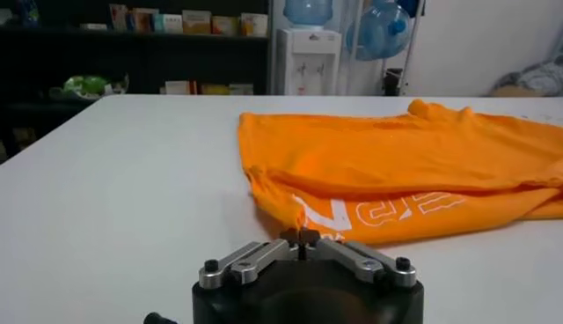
I'd like the distance from the camera to the spot at pixel (291, 186). Use m. Round it. Digits only.
0.31

Need to know the nearer one: the spot at pixel (486, 215) or the spot at pixel (419, 77).
spot at pixel (486, 215)

How far does the camera sit from the spot at pixel (154, 220)? Use m. Round it. Digits only.
0.26

How much distance separates the camera from the spot at pixel (228, 47)? Use m. Round it. Digits only.
1.74

